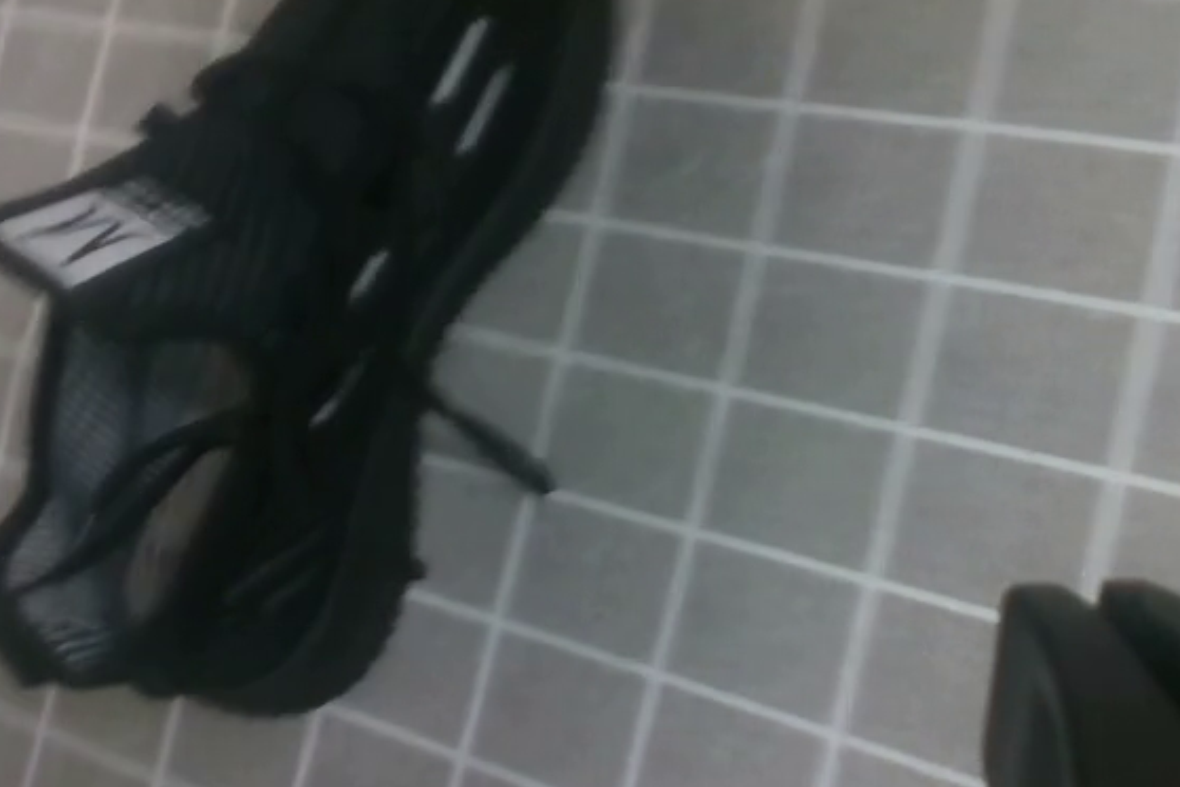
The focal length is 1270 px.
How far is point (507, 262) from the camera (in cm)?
36.2
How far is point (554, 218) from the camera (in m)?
0.36
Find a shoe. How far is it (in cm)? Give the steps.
Location: (258, 277)
Opposite edges: (282, 1), (282, 712)
Apparent size = 712 − 1 = 711 px
Actual size ≈ 21.2 cm
Depth = focal length × actual size / apparent size = 1270 × 21.2 / 711 = 37.9 cm
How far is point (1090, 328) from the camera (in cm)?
29.9
